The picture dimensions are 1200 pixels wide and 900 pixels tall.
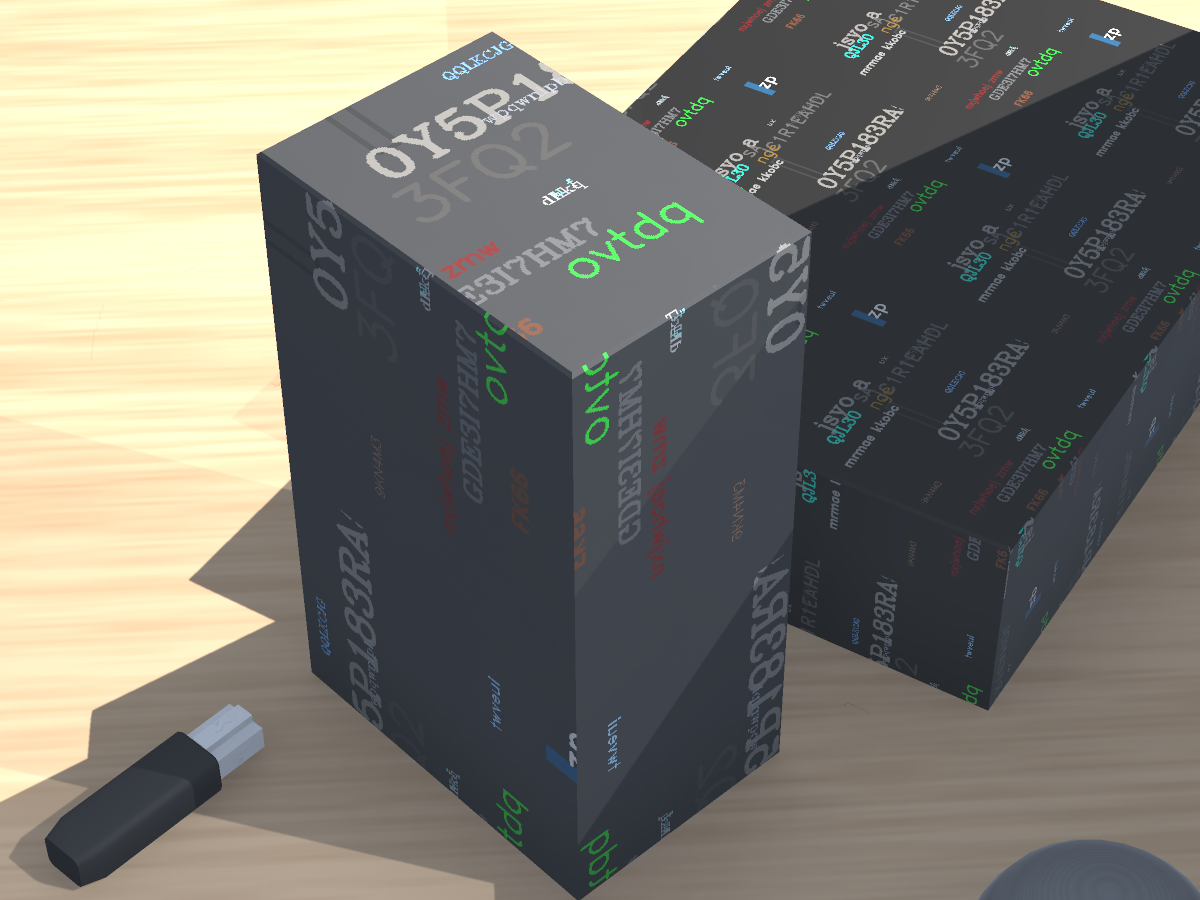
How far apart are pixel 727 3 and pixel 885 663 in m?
0.294

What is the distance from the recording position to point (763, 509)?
60.5 cm

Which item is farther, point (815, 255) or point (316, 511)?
point (815, 255)

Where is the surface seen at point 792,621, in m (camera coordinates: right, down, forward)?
(0.048, 0.043, 0.699)

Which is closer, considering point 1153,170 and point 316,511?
point 316,511

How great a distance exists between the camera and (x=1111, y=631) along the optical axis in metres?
0.700

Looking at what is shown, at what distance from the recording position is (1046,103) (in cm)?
77.0

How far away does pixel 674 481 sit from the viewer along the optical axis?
1.881 feet

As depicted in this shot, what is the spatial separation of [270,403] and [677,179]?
0.222 m

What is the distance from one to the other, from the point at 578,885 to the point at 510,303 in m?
0.156

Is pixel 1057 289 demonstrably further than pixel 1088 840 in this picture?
Yes

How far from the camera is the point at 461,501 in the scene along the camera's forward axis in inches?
23.09

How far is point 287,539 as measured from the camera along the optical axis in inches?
28.53

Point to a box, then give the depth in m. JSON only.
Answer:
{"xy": [540, 447], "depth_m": 0.550}

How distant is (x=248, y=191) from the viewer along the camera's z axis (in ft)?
2.733

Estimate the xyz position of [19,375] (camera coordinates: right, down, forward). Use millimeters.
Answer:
(-161, -21, 772)

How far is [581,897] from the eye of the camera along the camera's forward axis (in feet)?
2.090

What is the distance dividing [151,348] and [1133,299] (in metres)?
0.271
